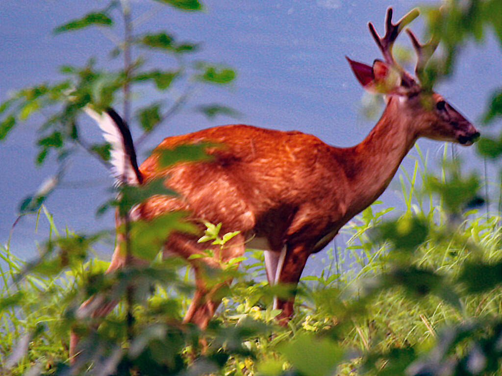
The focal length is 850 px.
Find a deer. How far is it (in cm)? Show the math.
Position in the image: (284, 179)
Edges: (70, 338), (443, 101)
Size in pixels = √((443 - 70)² + (338 - 101)²) = 442 px
True size ≈ 128.0 cm
Distance = focal length × true size / size in pixels = 850 × 128.0 / 442 = 246.2 cm
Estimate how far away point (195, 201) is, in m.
2.292
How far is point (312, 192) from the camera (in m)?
2.464
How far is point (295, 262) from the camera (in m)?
2.430
